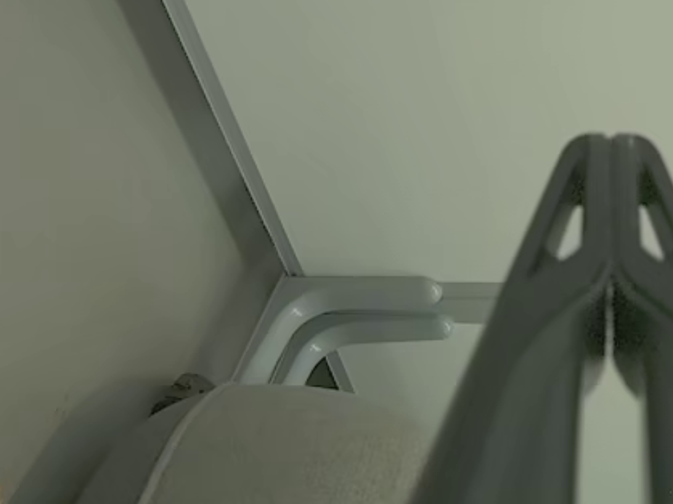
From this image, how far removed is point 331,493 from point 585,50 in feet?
1.34

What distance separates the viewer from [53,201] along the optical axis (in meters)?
0.73

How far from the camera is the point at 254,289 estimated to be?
1015mm

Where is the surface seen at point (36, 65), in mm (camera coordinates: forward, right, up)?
(696, -232, 152)

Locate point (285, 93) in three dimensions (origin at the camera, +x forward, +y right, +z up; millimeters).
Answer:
(762, -47, 148)

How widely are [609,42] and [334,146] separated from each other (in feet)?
0.97

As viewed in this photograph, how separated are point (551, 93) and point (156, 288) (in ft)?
1.41

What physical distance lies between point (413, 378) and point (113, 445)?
0.34 meters

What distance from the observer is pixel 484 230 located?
811 mm

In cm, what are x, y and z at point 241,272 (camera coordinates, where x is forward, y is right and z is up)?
(98.8, -10.1, -2.0)

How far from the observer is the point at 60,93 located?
0.72 meters

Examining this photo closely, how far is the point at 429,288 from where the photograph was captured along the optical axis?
0.90 metres

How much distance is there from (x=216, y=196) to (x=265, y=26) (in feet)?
0.87

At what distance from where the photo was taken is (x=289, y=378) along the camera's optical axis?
94.8cm

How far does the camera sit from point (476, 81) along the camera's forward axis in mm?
682

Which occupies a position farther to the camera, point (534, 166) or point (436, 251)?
point (436, 251)

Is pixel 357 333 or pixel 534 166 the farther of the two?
pixel 357 333

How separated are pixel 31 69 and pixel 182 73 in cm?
19.0

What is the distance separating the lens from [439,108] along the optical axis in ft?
2.35

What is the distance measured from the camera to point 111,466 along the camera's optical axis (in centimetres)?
79.1
